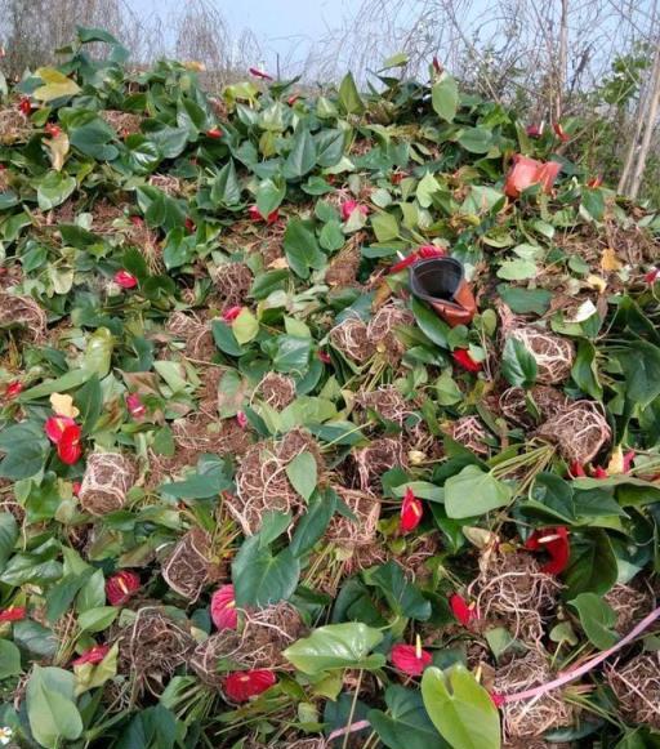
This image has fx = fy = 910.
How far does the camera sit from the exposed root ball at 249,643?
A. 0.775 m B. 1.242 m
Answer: B
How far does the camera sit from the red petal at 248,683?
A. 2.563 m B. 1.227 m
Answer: B
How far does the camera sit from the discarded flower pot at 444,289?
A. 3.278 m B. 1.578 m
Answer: B
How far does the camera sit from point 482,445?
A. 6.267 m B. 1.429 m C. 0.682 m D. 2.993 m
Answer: B
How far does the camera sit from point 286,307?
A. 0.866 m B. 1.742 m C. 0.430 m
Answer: B
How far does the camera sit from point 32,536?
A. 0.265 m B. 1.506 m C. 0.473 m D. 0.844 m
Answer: B
